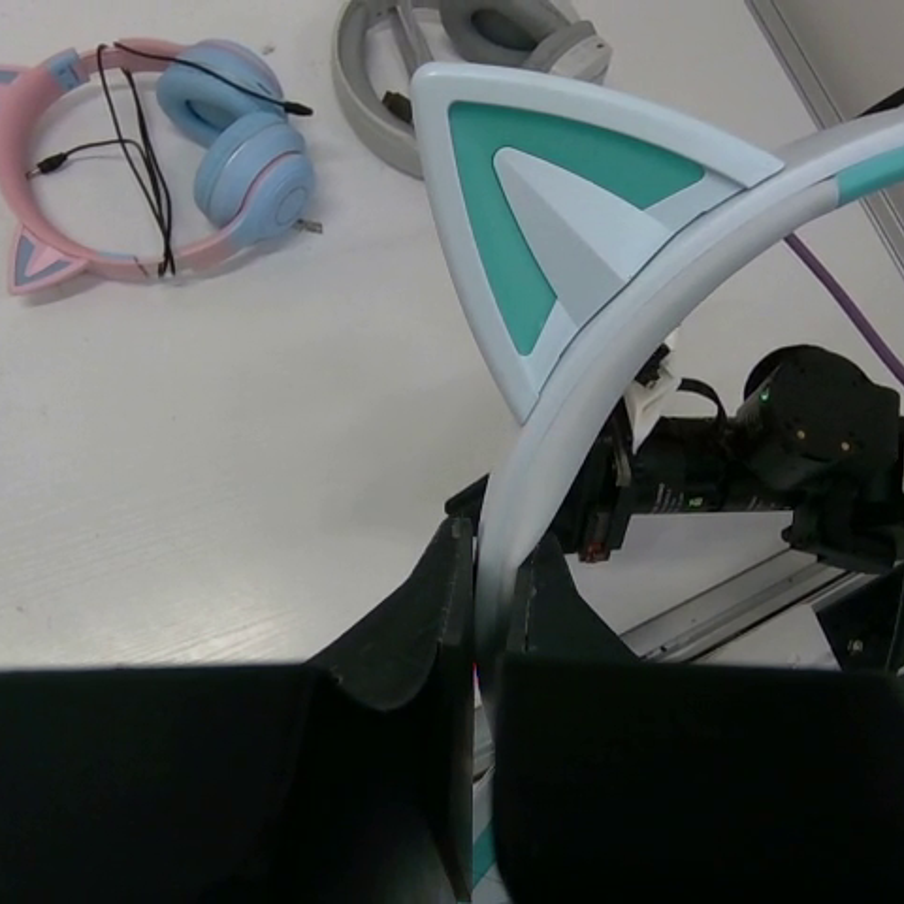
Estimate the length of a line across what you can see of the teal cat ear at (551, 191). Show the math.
True size ≈ 4.0 cm
Opposite edges: (428, 66), (634, 275)
Apparent size = √((634 − 428)² + (275 − 66)²) = 293 px
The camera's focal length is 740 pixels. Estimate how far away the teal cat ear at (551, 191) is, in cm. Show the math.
Depth = focal length × true size / apparent size = 740 × 4.0 / 293 = 10.1 cm
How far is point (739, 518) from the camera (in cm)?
60.9
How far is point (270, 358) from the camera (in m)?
0.531
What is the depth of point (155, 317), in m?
0.515
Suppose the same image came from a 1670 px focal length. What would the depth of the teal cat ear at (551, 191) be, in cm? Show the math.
Depth = focal length × true size / apparent size = 1670 × 4.0 / 293 = 22.8 cm
